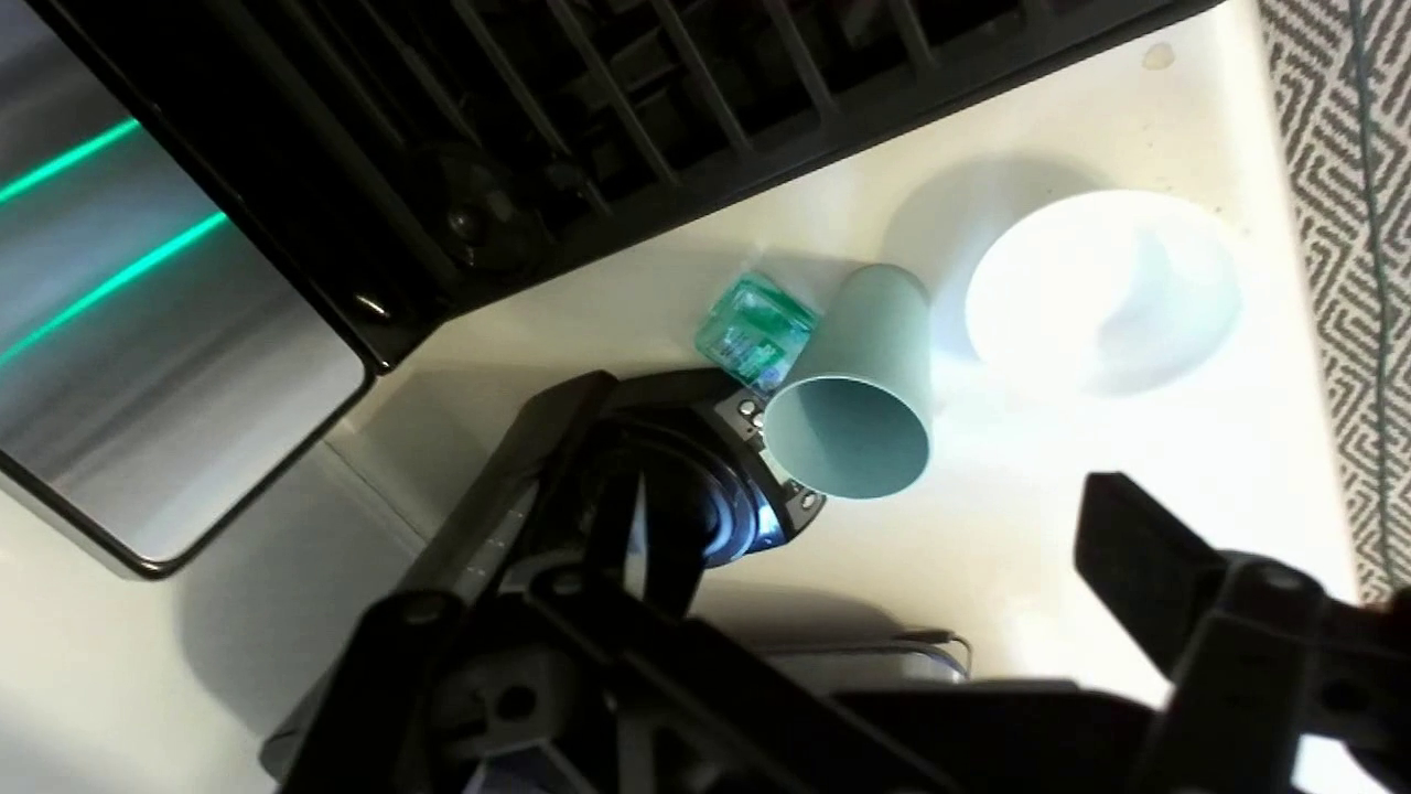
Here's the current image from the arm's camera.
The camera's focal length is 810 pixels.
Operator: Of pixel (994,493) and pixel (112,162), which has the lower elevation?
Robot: pixel (994,493)
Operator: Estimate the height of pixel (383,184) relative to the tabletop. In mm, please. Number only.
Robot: 31
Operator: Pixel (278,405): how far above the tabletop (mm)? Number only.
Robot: 163
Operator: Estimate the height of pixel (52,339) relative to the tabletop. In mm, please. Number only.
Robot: 218
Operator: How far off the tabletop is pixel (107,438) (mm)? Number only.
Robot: 239
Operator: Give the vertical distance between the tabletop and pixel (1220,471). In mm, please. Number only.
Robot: 0
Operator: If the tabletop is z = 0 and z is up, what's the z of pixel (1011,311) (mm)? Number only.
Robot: 16
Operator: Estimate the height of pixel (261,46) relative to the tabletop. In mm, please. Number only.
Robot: 27
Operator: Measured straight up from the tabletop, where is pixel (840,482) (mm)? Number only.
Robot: 116
